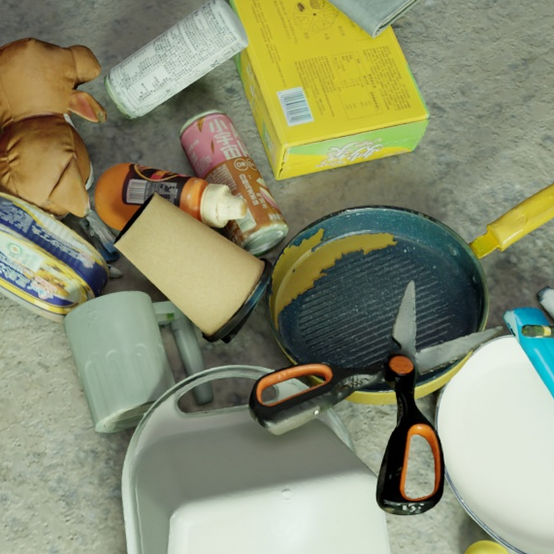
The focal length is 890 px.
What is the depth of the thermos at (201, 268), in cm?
80.4
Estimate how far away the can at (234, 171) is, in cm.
88.3
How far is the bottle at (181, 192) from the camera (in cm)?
84.8
